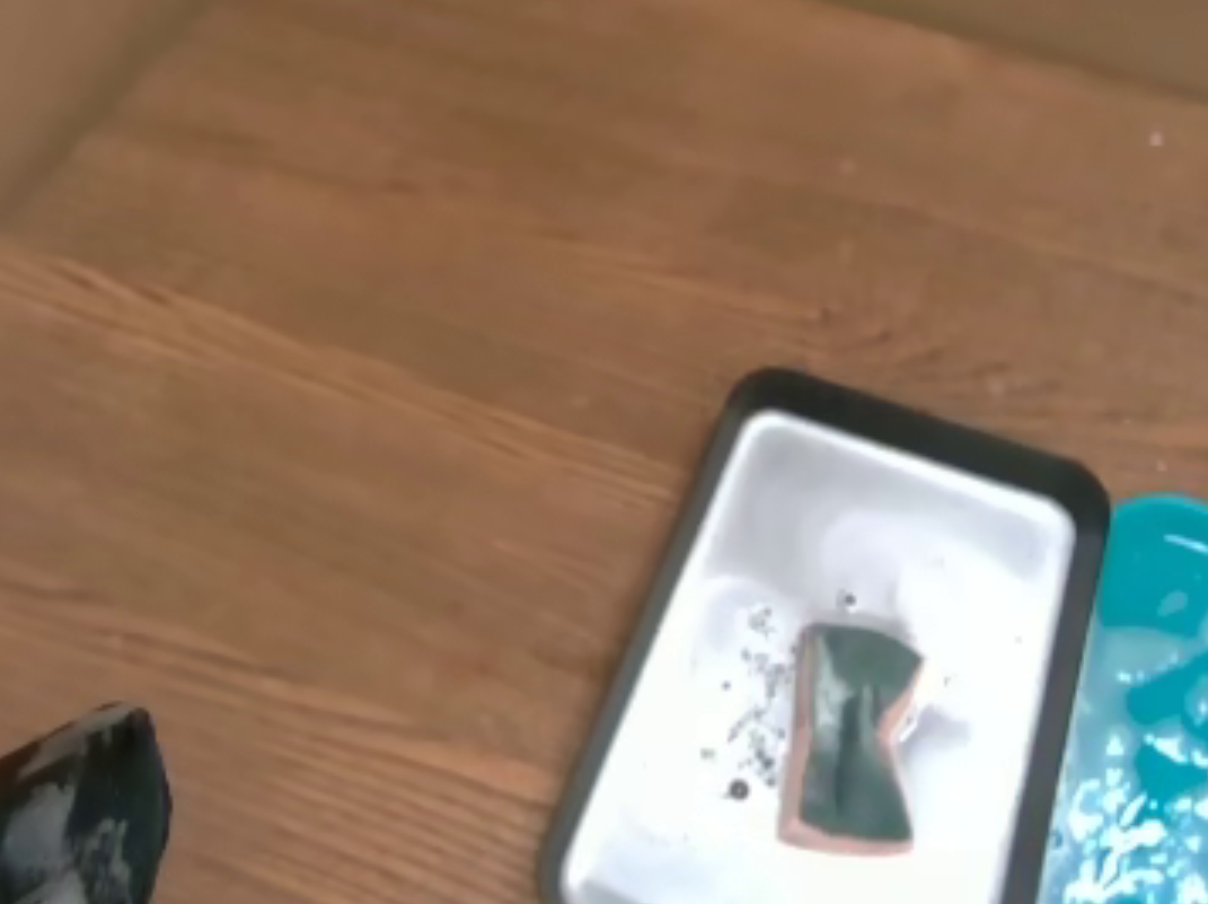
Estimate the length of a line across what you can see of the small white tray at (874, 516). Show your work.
Physical span ≈ 19.1 cm
Opposite edges: (635, 639), (1053, 774)
Span in pixels = √((1053 - 635)² + (774 - 639)²) = 439 px
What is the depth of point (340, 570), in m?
0.53
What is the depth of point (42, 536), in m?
0.53
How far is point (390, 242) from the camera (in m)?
0.64
